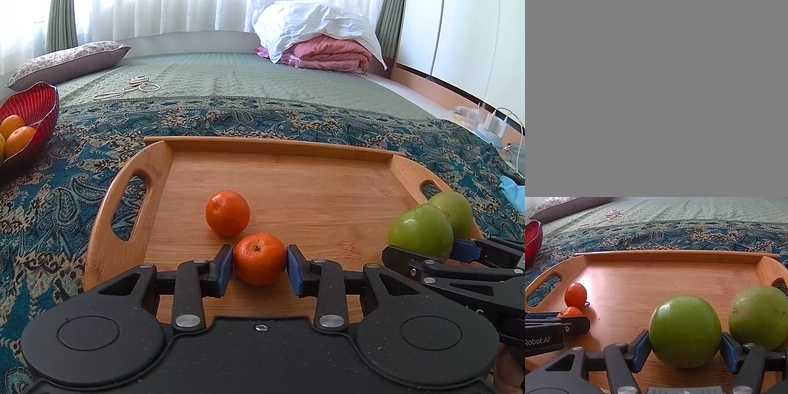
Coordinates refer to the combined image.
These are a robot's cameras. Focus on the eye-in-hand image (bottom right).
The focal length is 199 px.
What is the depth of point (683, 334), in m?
0.11
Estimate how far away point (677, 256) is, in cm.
31.9
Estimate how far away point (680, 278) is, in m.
0.28
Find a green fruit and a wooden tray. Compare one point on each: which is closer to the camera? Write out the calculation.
Green fruit: at (685, 331), depth: about 11.2 cm
Wooden tray: at (666, 267), depth: about 31.0 cm
Compare the depths: 11.2 < 31.0
Closer: green fruit
